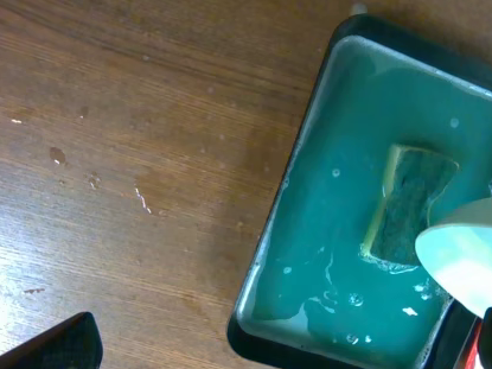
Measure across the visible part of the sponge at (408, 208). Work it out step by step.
Physical size ≈ 9.5 cm
Edge pixels: (394, 261), (426, 149)
Apparent size = √((426 − 394)² + (261 − 149)²) = 116 px
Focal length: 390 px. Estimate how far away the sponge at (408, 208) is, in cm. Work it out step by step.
Depth = focal length × physical size / apparent size = 390 × 9.5 / 116 = 31.9 cm
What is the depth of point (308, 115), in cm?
30.8
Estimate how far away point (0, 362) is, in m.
0.07
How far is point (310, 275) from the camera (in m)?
0.33
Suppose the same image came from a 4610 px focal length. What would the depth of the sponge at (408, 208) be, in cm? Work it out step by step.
Depth = focal length × physical size / apparent size = 4610 × 9.5 / 116 = 377.5 cm
